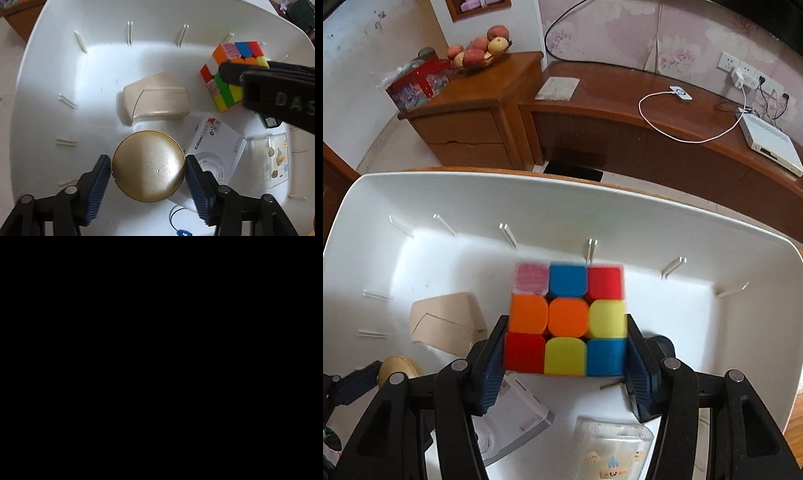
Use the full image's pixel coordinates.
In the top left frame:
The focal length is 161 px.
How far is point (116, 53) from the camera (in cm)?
16.6
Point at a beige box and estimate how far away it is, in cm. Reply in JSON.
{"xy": [158, 97], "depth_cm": 13.4}
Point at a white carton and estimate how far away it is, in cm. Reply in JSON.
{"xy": [216, 141], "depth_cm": 13.5}
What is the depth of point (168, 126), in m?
0.15
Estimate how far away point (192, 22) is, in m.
0.14
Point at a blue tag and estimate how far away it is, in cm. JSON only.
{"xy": [185, 233], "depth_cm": 12.9}
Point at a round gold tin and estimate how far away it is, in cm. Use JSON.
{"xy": [148, 168], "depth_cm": 10.1}
